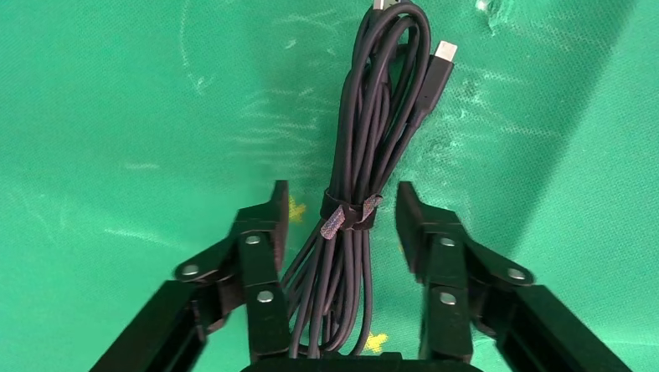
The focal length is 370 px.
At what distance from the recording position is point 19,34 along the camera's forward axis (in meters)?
0.173

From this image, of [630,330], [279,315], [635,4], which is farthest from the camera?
[630,330]

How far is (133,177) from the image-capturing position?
0.189 meters

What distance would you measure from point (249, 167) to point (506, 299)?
0.126 meters

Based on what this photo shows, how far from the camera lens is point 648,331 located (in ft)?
0.613

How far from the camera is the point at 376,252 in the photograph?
0.189 m

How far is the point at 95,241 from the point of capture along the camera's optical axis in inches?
8.00

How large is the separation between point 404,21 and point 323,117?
0.054 meters

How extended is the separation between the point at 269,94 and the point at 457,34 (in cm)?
8.7

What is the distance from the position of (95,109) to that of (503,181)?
0.203m

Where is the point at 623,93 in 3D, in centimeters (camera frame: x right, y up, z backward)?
(12.5, 4.0, -15.5)

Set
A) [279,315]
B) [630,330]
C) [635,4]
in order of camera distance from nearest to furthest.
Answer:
[279,315] → [635,4] → [630,330]

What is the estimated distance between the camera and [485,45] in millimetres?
155

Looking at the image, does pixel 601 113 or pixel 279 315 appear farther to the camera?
pixel 601 113

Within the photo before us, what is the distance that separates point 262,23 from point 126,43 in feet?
0.218

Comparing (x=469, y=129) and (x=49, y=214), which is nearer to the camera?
(x=469, y=129)

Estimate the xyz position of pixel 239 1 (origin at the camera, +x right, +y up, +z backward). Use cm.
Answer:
(-4.0, 8.2, -15.9)

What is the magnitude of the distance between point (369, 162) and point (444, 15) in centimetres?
7.0

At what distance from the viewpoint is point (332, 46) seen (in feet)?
0.528

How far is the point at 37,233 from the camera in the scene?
0.206 metres

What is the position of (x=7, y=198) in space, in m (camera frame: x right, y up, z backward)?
(-0.181, -0.007, -0.200)

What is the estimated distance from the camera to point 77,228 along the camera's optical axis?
0.202 meters

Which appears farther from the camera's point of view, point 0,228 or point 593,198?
point 0,228
